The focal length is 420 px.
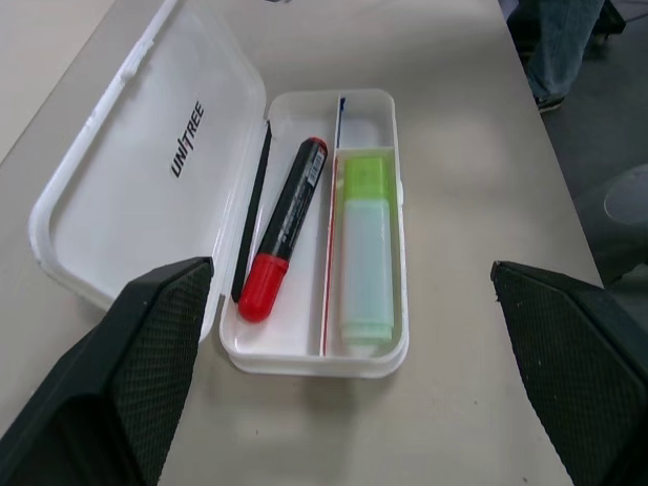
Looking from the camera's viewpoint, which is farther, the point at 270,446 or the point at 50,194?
the point at 270,446

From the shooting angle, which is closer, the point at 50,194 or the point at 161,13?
the point at 50,194

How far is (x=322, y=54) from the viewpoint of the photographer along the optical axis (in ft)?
1.14

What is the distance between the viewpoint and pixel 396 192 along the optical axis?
228 mm

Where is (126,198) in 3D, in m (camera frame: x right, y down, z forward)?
(-0.076, -0.017, 0.158)

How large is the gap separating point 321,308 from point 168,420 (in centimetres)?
13.1

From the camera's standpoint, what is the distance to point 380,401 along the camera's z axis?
0.18 metres

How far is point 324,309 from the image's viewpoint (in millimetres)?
196

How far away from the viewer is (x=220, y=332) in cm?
18.9

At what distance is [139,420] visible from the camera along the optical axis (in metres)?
0.06

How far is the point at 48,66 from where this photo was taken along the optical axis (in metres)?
0.38

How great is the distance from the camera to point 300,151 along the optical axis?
0.25 metres

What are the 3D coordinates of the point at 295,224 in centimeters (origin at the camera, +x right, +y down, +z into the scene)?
(-1.5, -1.0, 22.4)

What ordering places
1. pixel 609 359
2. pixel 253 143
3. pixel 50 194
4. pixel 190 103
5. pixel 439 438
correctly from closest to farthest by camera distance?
pixel 609 359, pixel 50 194, pixel 439 438, pixel 190 103, pixel 253 143

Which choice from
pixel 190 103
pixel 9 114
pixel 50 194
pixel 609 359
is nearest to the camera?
pixel 609 359

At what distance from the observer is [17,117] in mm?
338

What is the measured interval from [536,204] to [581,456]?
0.628 feet

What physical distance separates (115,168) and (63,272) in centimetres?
4.6

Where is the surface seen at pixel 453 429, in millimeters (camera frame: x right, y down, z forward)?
(53, 77, 167)

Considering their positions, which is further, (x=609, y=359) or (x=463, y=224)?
(x=463, y=224)

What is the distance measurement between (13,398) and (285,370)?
13.8 cm

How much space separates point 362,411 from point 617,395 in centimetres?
13.0

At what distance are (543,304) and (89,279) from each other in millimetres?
131
